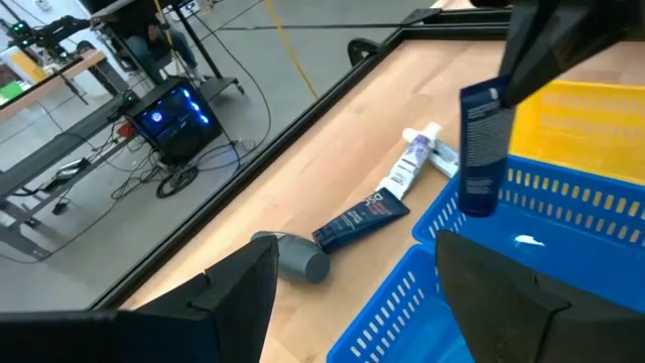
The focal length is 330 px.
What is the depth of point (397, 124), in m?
0.46
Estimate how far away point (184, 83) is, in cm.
241.3
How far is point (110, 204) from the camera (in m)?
2.49
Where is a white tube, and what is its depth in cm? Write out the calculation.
Pixel: (397, 182)
Edge pixels: (390, 190), (436, 124)
Apparent size = √((436 − 390)² + (190 − 124)²) = 80 px
Physical size ≈ 9.3 cm
Depth = focal length × physical size / apparent size = 330 × 9.3 / 80 = 38.4 cm
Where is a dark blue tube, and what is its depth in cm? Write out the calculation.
Pixel: (381, 208)
Edge pixels: (317, 242), (398, 199)
Apparent size = √((398 − 317)² + (242 − 199)²) = 92 px
Physical size ≈ 10.1 cm
Depth = focal length × physical size / apparent size = 330 × 10.1 / 92 = 36.2 cm
